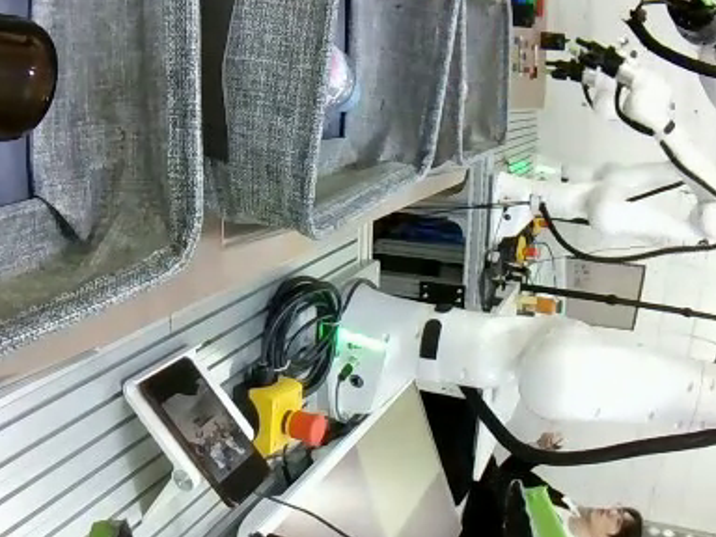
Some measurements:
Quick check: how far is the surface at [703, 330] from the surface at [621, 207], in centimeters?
About 174.3 cm apart.
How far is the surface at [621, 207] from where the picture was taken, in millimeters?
I'd estimate 1849 mm.
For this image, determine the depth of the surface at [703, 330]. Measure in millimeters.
3175 mm from the camera.
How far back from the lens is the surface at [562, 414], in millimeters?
Roughly 826 mm.
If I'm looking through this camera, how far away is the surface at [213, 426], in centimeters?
Close to 63.0 cm.
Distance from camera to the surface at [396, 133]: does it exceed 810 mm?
No
